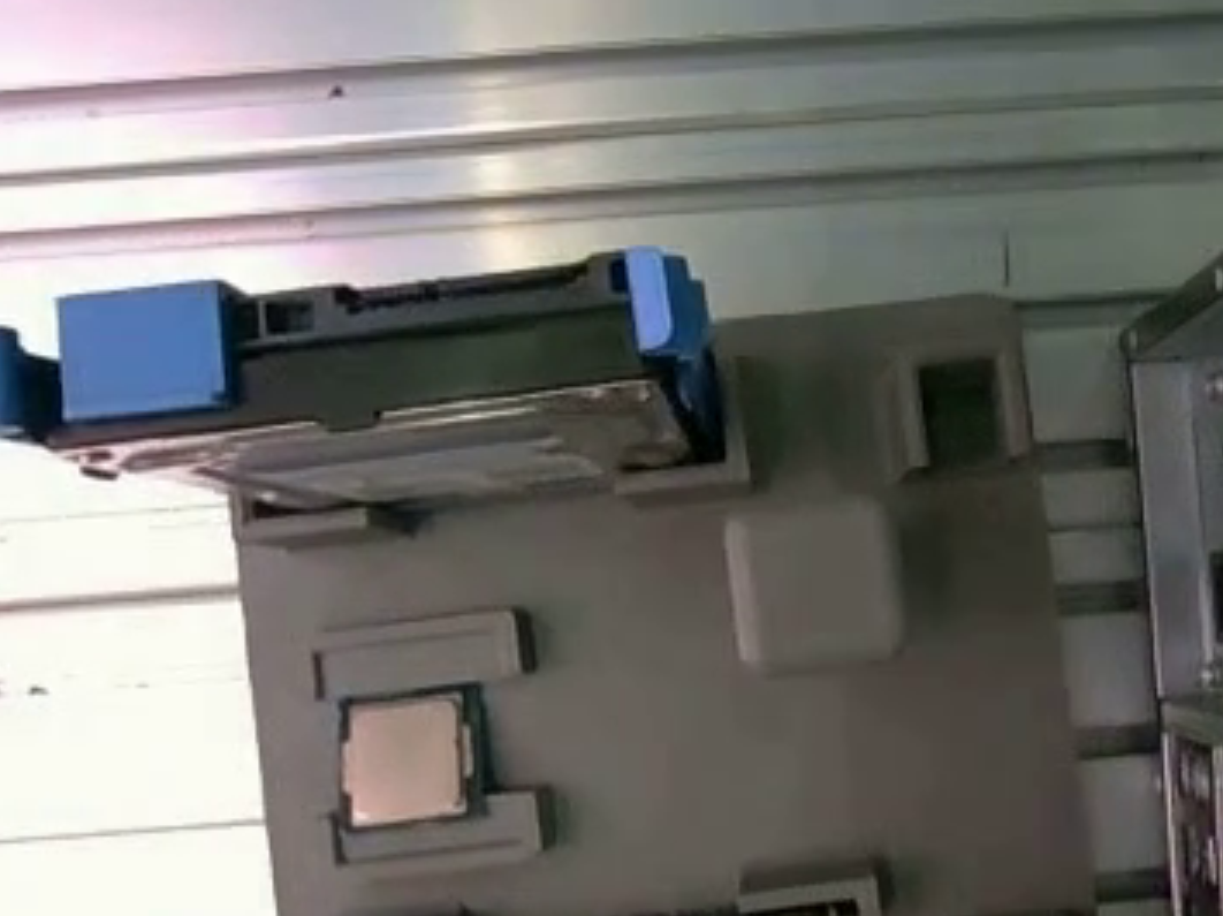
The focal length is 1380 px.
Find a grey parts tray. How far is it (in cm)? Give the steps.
Position in the image: (668, 762)
Edges: (263, 769), (1059, 672)
Size in the image = √((1059 − 263)² + (769 − 672)²) = 802 px
True size ≈ 21.5 cm
Depth = focal length × true size ÷ size in the image = 1380 × 21.5 ÷ 802 = 37.0 cm
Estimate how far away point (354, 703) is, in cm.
36.4
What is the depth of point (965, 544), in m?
0.374
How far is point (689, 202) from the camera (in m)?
0.383
